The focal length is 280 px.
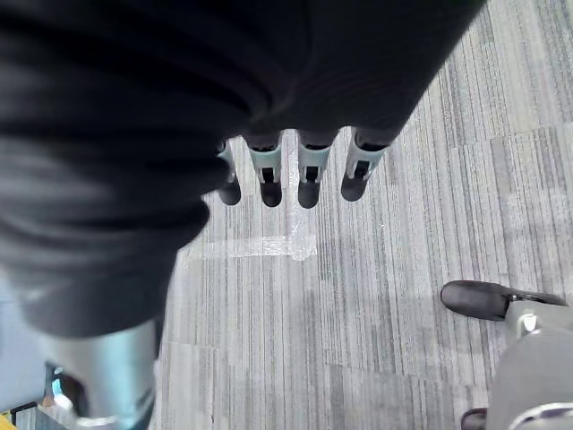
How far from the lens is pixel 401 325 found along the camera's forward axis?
1.950 ft

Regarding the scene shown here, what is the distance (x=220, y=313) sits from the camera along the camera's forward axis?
3.017ft

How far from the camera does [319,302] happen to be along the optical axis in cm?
70.3

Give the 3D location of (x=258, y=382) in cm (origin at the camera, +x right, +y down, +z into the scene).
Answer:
(-4.1, 43.7, 80.7)

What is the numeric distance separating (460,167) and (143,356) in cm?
65.5

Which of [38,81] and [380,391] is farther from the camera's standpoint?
[380,391]

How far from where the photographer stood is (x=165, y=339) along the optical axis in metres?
1.115

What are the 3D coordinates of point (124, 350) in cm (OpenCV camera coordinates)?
(-3.6, 3.0, 6.9)

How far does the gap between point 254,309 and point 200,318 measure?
26.0cm

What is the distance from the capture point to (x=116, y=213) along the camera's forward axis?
5.2cm

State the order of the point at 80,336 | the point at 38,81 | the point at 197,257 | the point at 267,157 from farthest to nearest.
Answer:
the point at 197,257 > the point at 267,157 > the point at 80,336 > the point at 38,81

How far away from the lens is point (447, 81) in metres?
0.589

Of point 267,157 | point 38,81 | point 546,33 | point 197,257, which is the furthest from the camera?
point 197,257

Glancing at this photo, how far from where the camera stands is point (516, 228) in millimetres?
511

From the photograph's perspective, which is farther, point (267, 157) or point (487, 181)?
point (487, 181)

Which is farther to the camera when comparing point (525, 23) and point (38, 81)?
point (525, 23)

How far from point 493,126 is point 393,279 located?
35.1 centimetres

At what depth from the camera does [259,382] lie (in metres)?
0.804

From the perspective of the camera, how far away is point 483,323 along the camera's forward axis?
523 mm

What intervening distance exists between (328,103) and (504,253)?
604 mm

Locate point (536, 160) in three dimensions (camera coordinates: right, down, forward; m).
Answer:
(0.472, -0.121, 0.503)

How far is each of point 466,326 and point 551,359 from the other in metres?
0.312

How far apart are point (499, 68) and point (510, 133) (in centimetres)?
13.4
